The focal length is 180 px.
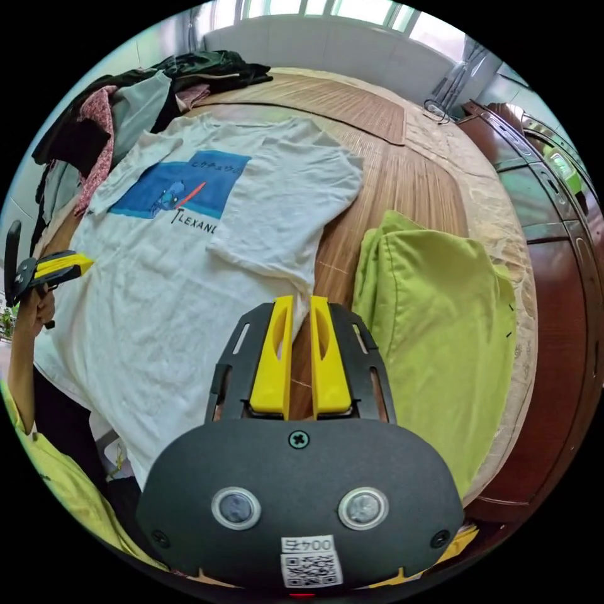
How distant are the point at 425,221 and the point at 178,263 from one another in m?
0.410

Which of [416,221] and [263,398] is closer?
[263,398]

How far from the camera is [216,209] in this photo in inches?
8.36

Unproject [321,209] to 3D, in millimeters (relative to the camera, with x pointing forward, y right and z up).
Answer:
(221, 29, 132)

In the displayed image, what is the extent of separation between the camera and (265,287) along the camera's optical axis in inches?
7.87

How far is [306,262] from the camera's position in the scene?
0.674ft

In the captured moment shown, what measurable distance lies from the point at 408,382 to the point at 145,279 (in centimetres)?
35.4

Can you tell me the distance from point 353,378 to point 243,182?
29.3 centimetres

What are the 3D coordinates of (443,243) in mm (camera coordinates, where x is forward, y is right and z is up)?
(170, 179, 78)

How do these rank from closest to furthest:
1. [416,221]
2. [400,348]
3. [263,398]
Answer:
[263,398] → [400,348] → [416,221]

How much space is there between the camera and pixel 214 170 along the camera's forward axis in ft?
0.738

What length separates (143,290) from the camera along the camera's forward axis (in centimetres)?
18.0

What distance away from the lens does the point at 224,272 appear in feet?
0.650

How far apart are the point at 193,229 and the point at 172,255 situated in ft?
0.151

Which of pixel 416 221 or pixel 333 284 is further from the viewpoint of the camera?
pixel 416 221

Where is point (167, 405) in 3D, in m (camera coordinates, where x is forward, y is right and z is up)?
(0.158, -0.165, -0.124)

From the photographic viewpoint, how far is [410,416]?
0.154m

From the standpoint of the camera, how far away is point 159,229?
0.645 feet

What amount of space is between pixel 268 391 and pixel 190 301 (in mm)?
176

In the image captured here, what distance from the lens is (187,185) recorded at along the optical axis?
0.216 meters

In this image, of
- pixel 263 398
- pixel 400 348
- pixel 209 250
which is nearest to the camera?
pixel 263 398

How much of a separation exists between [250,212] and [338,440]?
0.255 meters
